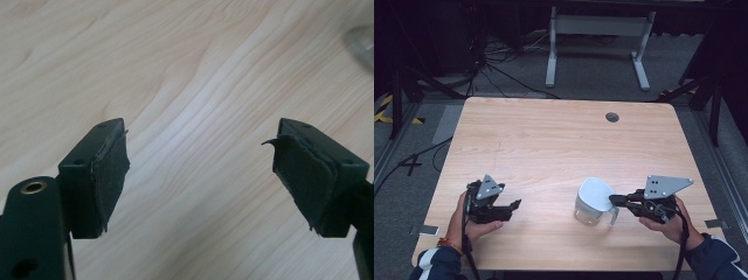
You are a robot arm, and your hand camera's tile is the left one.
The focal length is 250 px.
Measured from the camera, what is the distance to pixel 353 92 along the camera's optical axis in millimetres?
202

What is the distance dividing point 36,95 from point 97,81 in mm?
48

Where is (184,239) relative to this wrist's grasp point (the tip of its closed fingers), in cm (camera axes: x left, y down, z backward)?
(0.9, 5.4, -3.0)

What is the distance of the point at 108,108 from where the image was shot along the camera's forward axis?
0.192m

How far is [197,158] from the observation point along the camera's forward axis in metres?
0.170

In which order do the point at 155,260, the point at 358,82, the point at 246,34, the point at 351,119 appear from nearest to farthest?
1. the point at 155,260
2. the point at 351,119
3. the point at 358,82
4. the point at 246,34

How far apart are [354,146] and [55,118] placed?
8.44 inches

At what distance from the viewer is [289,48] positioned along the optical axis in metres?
0.231

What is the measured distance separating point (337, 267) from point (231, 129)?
0.335ft

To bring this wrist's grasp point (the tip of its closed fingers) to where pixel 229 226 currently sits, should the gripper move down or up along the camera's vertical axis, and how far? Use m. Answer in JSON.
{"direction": "down", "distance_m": 0.048}

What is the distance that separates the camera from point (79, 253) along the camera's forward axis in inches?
5.38

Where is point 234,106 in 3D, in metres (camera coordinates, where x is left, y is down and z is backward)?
(-0.036, -0.025, -0.194)

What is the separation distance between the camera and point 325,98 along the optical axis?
0.653ft

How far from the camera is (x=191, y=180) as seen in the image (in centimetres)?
16.1

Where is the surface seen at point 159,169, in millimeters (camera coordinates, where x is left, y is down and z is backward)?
(18, 19, -165)

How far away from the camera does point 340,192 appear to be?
0.230 feet

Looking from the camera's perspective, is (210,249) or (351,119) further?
(351,119)

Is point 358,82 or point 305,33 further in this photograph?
point 305,33

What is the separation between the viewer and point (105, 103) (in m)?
0.194

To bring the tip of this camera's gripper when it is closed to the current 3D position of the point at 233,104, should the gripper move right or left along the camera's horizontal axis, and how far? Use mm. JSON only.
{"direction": "right", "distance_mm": 27}

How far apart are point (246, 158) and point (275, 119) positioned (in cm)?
4.2

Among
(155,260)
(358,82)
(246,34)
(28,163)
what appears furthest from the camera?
(246,34)

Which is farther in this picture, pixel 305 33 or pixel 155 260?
pixel 305 33

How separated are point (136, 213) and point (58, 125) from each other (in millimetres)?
90

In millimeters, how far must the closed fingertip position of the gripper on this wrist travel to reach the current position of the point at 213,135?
68

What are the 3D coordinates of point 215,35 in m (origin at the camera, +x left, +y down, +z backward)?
(-0.027, -0.099, -0.240)

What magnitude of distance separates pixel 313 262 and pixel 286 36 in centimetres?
19.5
